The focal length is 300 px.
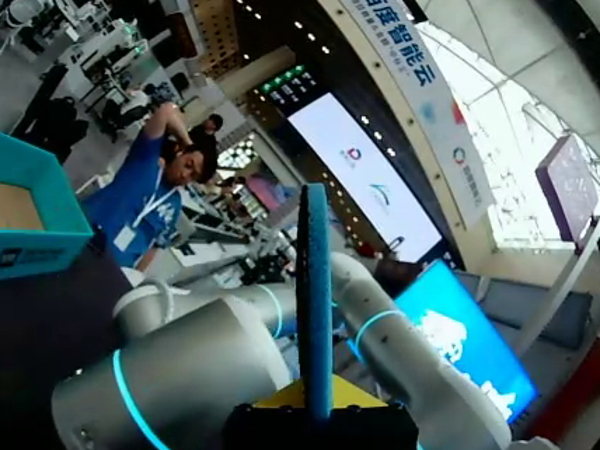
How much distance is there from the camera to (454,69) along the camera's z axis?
238.91 inches

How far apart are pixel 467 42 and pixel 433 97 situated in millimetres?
1785

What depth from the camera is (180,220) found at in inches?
97.76

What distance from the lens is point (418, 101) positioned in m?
6.459

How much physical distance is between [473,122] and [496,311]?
5721mm

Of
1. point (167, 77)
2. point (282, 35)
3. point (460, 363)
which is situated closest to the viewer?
point (460, 363)

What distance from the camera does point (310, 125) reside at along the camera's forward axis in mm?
7727

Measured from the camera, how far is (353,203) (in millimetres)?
7865

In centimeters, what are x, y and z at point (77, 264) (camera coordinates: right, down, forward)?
(-63.6, 8.6, 66.6)

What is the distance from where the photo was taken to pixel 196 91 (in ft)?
25.363

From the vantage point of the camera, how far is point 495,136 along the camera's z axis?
5.909 meters

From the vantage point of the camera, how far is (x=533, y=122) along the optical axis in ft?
15.482

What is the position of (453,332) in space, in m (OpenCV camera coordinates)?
(0.769, 0.529, 1.274)

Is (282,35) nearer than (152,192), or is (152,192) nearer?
(152,192)

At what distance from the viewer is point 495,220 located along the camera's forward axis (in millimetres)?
6846

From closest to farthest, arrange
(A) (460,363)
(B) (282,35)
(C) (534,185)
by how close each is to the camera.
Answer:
1. (A) (460,363)
2. (C) (534,185)
3. (B) (282,35)

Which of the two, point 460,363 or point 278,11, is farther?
point 278,11

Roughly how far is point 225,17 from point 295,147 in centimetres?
456.0

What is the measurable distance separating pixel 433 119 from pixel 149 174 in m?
6.992

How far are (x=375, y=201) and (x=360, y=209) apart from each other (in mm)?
434

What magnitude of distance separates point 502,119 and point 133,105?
769.3 cm

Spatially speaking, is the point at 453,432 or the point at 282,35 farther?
the point at 282,35

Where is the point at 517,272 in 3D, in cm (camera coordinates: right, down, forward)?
(495.0, 94.8, 537.6)
